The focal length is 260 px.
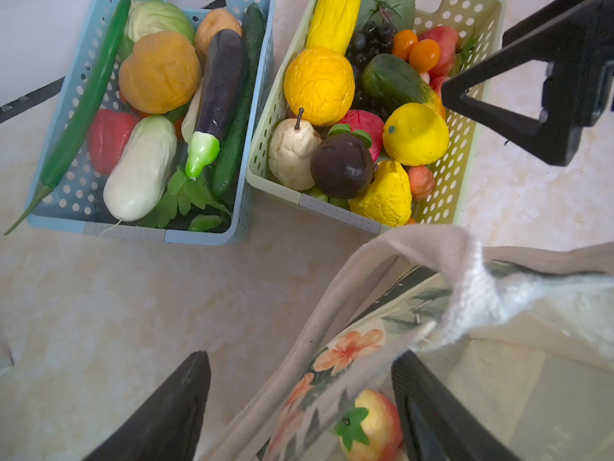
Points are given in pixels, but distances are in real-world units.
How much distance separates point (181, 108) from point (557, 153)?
34.6cm

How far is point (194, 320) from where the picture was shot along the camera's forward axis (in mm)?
302

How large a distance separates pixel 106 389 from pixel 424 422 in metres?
0.358

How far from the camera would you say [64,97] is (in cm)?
25.7

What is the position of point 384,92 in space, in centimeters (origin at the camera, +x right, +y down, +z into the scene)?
(8.6, -14.4, 28.3)

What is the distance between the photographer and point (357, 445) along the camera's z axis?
0.239 m

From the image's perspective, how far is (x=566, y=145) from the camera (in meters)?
0.132

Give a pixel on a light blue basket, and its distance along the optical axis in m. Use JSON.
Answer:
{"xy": [200, 239], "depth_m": 0.233}

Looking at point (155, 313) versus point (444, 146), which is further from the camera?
point (155, 313)

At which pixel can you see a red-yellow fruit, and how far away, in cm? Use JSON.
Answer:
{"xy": [372, 427], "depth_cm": 24.0}

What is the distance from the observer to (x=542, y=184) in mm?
337

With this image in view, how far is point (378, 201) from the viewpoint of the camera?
25.3 cm

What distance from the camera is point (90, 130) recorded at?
0.279 meters

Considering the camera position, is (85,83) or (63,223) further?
(85,83)

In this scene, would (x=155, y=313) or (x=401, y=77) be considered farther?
(x=155, y=313)

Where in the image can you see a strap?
(329, 319)

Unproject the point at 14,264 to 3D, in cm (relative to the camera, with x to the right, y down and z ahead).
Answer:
(-36.4, 3.9, 30.9)

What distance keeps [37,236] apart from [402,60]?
48.7 cm

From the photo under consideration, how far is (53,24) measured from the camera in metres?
0.323
